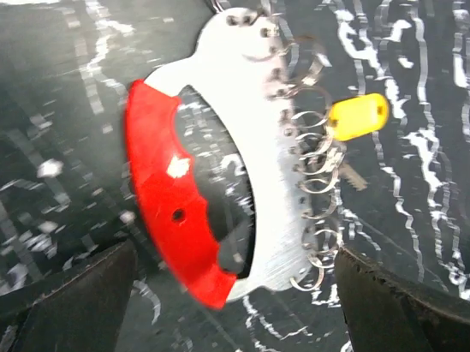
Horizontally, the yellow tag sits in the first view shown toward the right.
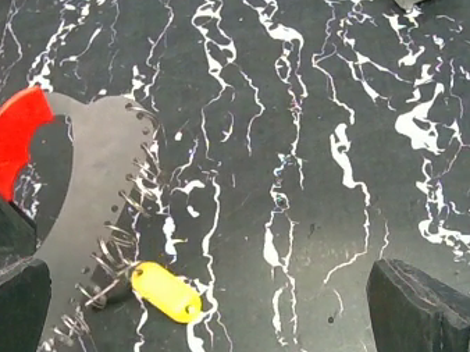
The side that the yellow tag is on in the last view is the left.
